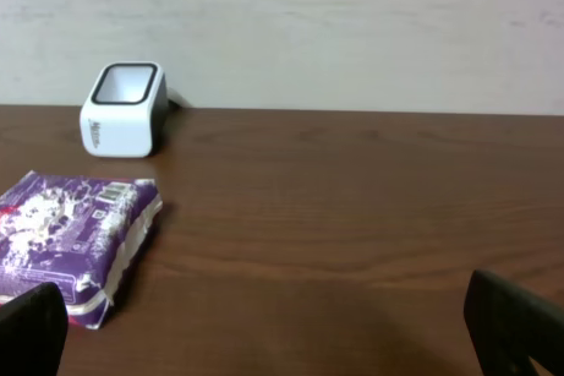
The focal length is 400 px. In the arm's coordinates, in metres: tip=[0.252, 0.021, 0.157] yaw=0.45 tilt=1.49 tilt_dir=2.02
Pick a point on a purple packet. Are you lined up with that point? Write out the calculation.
Purple packet: pixel (47, 238)
Spot straight below the gripper: below the image
Error right in the image ≈ -0.151 m
Error up in the image ≈ 0.152 m
Image right, in the arm's axes = (cos(yaw), sin(yaw)) = (cos(0.45), sin(0.45)) = (0.900, 0.435)
Image up, in the arm's axes = (-sin(yaw), cos(yaw)) = (-0.435, 0.900)
Move = error right × image right + error up × image up = -0.151 × (0.900, 0.435) + 0.152 × (-0.435, 0.900) = (-0.202, 0.071) m
New position = tip + move = (0.252, 0.021) + (-0.202, 0.071) = (0.050, 0.092) m
Length of the move = √((-0.202)² + 0.071²) = 0.214 m
Lined up (within 0.02 m)? 0.214 ≥ 0.02, so no
